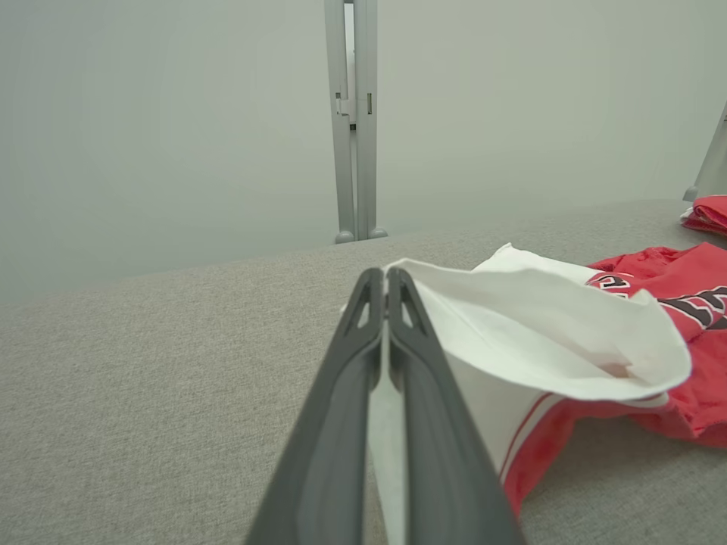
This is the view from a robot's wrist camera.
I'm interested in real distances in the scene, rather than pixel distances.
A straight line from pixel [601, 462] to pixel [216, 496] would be 211 mm long.
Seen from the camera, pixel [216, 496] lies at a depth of 196 mm.
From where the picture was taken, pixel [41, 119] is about 539 mm away.
